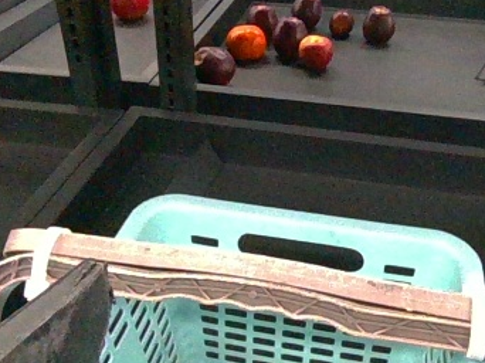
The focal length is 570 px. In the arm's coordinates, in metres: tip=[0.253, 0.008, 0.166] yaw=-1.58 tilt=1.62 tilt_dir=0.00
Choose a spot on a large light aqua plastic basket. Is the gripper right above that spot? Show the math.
Large light aqua plastic basket: at (427, 250)
Spot straight below the gripper: below the image
Error right in the image ~ 0.115 m
Error up in the image ~ 0.296 m
Image right, in the arm's axes = (cos(yaw), sin(yaw)) = (cos(-1.58), sin(-1.58)) = (-0.009, -1.000)
Image up, in the arm's axes = (-sin(yaw), cos(yaw)) = (1.000, -0.009)
Move = error right * image right + error up * image up = 0.115 * (-0.009, -1.000) + 0.296 * (1.000, -0.009) = (0.295, -0.118) m
New position = tip + move = (0.253, 0.008) + (0.295, -0.118) = (0.548, -0.110) m
Length of the move = sqrt(0.295**2 + (-0.118)**2) = 0.318 m
Lined up (within 0.02 m)? 0.318 >= 0.02, so no
